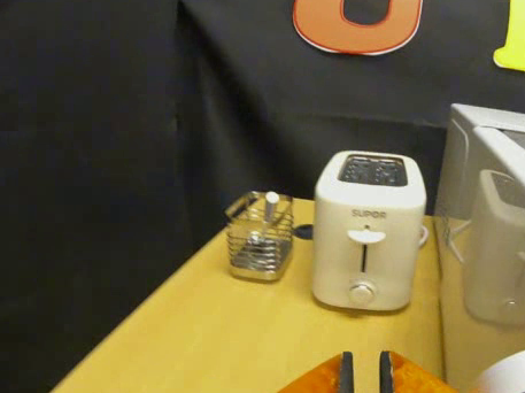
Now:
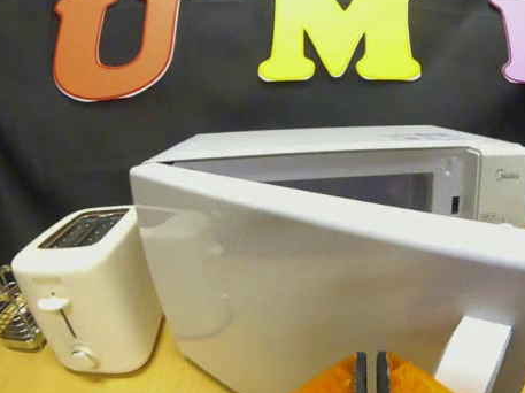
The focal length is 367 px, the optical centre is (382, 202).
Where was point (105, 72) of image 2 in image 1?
[349, 28]
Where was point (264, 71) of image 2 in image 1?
[499, 57]
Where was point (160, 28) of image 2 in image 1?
out of view
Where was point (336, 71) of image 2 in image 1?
out of view
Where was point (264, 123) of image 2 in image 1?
[494, 105]
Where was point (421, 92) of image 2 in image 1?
out of view
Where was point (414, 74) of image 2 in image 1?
out of view
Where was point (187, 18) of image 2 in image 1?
out of view
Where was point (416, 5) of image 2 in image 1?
out of view
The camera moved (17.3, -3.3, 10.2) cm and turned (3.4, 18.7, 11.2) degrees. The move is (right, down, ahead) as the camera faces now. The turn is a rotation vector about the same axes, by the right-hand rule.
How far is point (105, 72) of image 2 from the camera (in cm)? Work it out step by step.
In image 1: (349, 28)
Lens distortion: too large to triangulate
Estimated depth ~ 50.2 cm
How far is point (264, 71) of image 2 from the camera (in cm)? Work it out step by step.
In image 1: (499, 57)
Lens distortion: too large to triangulate
Estimated depth ~ 64.4 cm
